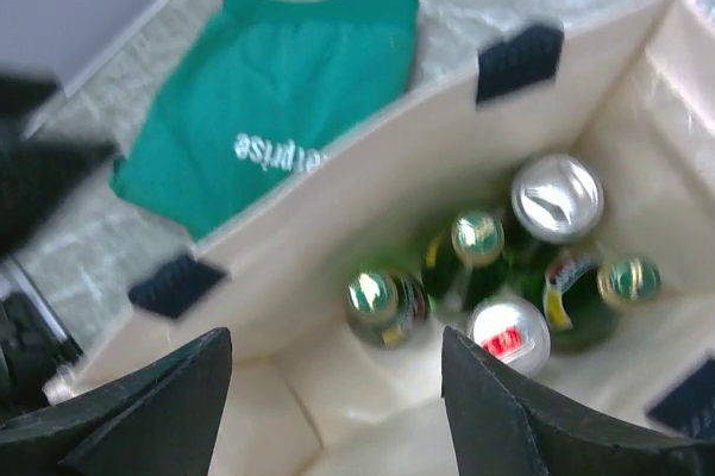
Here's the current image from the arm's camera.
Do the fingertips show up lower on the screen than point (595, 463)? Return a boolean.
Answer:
false
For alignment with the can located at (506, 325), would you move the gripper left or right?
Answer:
right
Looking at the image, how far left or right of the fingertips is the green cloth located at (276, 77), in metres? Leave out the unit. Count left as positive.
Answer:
+0.068
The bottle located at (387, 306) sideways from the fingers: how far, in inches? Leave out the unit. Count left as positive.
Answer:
-1.0
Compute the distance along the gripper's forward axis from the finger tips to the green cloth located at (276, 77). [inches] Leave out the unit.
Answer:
13.8
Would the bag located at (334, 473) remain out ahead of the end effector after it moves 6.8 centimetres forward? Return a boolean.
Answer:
false
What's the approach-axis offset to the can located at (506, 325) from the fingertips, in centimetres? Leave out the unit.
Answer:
9.2
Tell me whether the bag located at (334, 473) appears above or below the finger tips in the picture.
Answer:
below
